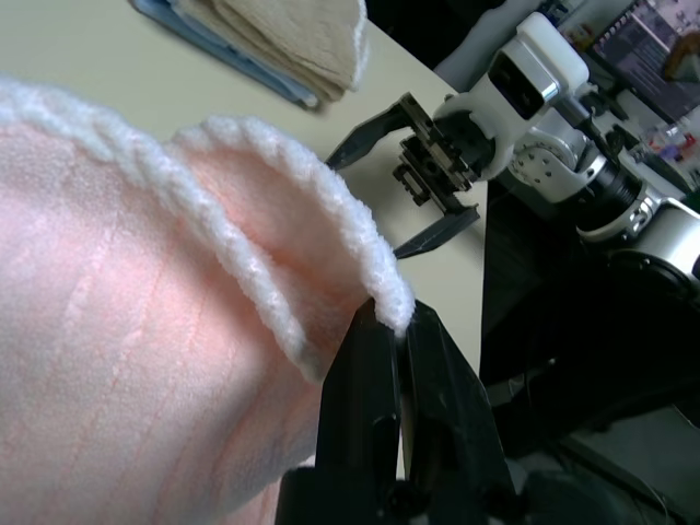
As far as I can tell, the point at 521,155 is 343 mm from the camera.
The point at 51,83 appears at a camera distance of 275 mm.
Measured from the camera, the closer of the point at 330,182 and the point at 415,152 is the point at 330,182.
The distance from the camera to the point at 168,90 is 332 mm.
Measured from the camera, the point at 326,453 is 73 mm away.
The depth at the point at 138,44 is 341 mm.
The point at 330,182 lies at a distance from the point at 326,453 of about 71 mm.
A straight line from the point at 415,152 to the point at 168,90 would be 196 mm long.
